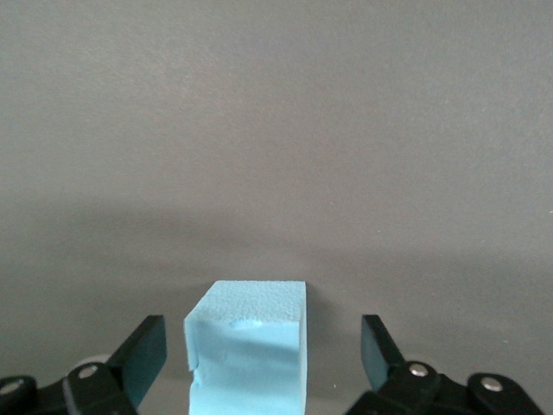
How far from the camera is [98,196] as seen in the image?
220 mm

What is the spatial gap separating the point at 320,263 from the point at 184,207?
95 mm

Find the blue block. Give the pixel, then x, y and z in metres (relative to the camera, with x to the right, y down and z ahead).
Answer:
[248, 347], at (-0.014, 0.065, 0.156)

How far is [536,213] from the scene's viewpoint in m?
0.201

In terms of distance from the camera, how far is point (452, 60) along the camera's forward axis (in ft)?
0.635

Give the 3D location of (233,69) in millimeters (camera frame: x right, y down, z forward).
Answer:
(-27, -85, 203)

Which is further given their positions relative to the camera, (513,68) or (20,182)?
(20,182)

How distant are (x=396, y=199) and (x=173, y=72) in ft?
0.521

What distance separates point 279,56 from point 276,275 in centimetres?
13.6

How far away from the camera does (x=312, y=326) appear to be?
22.1 centimetres

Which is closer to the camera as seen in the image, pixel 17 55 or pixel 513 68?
pixel 513 68

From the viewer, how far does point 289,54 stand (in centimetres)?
20.0

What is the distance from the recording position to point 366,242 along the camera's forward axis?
0.693 feet

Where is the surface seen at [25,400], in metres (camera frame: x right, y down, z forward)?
(-0.073, 0.056, 0.096)

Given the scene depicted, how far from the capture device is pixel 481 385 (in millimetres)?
95

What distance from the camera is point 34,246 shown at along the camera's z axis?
228 mm

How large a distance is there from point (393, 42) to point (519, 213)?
12.8 centimetres
